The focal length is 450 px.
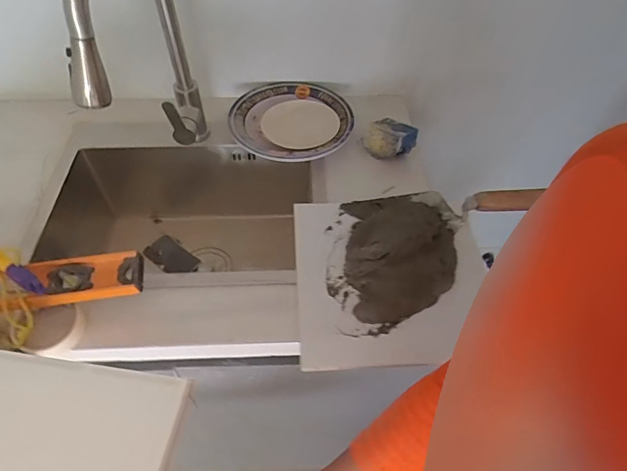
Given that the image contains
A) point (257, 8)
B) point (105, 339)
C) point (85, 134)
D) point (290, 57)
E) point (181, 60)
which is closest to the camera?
point (105, 339)

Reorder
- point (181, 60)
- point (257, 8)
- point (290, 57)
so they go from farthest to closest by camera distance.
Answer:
point (290, 57)
point (257, 8)
point (181, 60)

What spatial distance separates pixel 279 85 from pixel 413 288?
0.572m

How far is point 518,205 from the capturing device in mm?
688

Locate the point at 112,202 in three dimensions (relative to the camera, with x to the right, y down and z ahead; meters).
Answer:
(-0.451, -0.074, 1.004)

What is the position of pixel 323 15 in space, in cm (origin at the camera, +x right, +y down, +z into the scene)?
(2.5, -56.0, 113.7)

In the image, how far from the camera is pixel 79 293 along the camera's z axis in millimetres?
622

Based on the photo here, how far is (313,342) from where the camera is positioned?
2.103 ft

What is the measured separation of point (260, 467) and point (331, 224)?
86.6cm

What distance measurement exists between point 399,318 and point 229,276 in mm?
266

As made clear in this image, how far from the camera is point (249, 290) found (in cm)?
68.1

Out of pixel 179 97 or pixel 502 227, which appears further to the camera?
pixel 179 97

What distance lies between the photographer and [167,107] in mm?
770

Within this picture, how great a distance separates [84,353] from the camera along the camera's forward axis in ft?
2.052

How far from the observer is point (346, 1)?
1.048 m

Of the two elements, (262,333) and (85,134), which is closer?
(262,333)

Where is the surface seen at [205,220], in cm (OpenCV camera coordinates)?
(-25.5, -3.5, 105.7)

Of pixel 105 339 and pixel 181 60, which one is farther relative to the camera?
pixel 181 60

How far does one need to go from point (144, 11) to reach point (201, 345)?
65.5cm

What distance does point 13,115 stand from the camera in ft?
3.357

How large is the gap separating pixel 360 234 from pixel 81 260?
0.408 metres

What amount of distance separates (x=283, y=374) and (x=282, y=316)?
0.138 meters

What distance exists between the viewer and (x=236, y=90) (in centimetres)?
101.1
